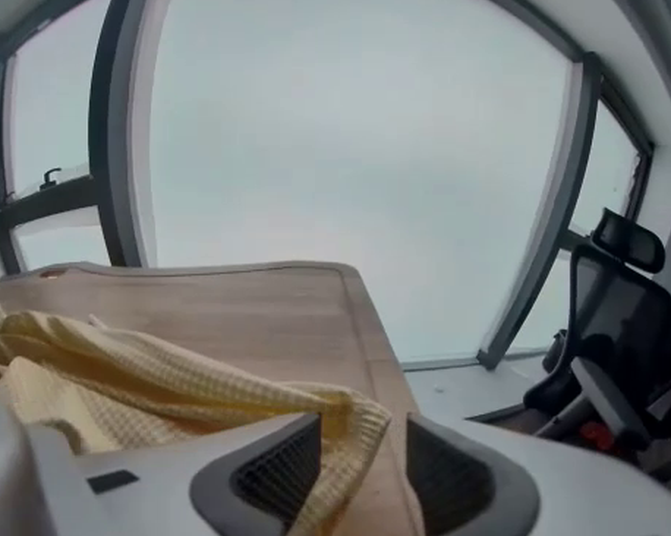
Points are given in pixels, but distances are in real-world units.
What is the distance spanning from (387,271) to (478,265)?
0.422 m

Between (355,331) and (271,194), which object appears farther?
(271,194)

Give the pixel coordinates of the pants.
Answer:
(142, 374)

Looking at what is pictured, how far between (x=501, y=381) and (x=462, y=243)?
34.18 inches

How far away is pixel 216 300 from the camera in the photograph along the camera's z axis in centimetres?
27.3

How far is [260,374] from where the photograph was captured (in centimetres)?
17.2

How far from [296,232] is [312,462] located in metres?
0.698

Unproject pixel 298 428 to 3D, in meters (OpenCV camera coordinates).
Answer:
(-0.016, 0.062, 0.073)

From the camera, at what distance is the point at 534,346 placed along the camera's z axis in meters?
1.092

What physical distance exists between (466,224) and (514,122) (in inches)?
17.94

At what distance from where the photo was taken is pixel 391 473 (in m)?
0.099

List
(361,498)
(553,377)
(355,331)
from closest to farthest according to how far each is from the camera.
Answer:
1. (361,498)
2. (355,331)
3. (553,377)

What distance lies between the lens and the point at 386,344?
21.9 cm

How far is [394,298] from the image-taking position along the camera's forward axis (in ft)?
2.864

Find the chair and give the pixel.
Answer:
(640, 328)

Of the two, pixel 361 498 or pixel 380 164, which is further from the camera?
pixel 380 164

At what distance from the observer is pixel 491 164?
68.1 centimetres

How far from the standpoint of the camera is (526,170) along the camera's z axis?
68.8cm

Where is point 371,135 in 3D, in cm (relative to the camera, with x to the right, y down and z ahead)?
(10.1, -40.9, 63.6)
